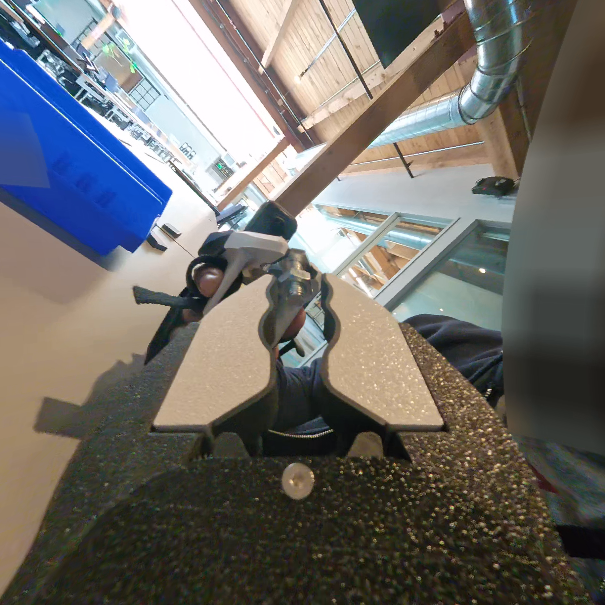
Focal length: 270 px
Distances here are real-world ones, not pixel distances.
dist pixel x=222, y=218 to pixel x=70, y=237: 2.10 meters
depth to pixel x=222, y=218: 2.26 meters
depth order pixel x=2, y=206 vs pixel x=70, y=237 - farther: Pixel x=70, y=237
